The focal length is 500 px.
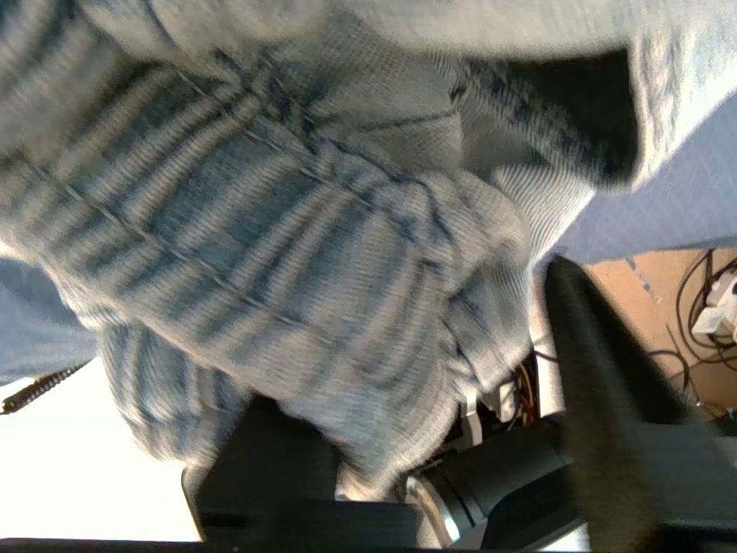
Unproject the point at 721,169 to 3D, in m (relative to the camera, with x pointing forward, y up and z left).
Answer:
(0.237, 0.054, -0.178)

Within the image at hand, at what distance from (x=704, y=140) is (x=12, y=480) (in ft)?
2.842

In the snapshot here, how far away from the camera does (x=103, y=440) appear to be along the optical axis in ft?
2.417

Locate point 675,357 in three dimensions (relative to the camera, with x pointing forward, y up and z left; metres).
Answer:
(1.115, -0.191, -0.723)

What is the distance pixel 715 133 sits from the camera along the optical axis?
0.724 feet

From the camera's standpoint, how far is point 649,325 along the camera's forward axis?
1053 mm

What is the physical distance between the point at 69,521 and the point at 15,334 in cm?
73.2

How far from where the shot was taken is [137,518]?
30.33 inches

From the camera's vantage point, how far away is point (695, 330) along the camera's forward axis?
3.614ft

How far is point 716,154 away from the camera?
0.754 feet

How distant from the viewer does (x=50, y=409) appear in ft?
2.288

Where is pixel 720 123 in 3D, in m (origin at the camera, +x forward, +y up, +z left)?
(0.218, 0.071, -0.163)

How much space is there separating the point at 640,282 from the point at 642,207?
0.882 meters

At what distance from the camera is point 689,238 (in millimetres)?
282

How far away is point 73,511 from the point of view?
0.742m
